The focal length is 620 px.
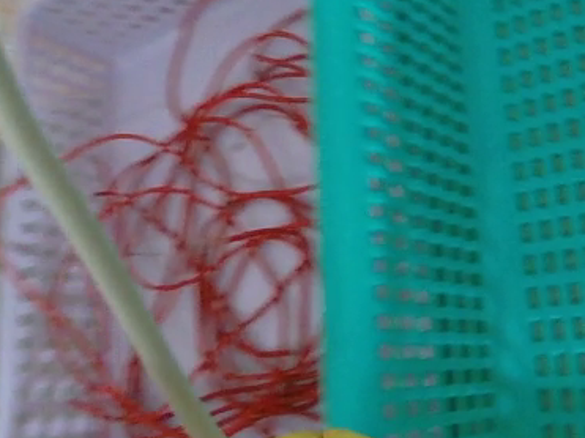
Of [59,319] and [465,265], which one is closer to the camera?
[465,265]

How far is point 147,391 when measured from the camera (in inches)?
15.66

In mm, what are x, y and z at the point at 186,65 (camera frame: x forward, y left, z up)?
(438, 73, 107)

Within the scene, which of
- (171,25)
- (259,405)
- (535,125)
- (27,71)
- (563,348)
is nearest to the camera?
(563,348)

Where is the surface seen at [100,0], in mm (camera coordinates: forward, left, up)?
(421, 128, 146)

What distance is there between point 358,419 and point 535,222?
0.133m

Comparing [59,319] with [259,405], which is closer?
[259,405]

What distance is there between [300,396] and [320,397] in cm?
1.2

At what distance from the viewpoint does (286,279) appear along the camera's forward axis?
35.2 cm

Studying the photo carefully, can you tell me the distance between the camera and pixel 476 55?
0.307m

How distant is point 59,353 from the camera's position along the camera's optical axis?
394 mm

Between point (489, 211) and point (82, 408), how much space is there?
0.280 meters

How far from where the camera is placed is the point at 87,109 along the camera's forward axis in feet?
1.488

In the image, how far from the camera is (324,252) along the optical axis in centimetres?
22.3

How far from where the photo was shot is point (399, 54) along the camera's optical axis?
265 millimetres

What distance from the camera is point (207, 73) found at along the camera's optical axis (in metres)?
0.423

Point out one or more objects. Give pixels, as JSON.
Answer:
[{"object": "thin white cable", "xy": [100, 267]}]

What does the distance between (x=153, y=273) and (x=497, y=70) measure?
0.822 ft
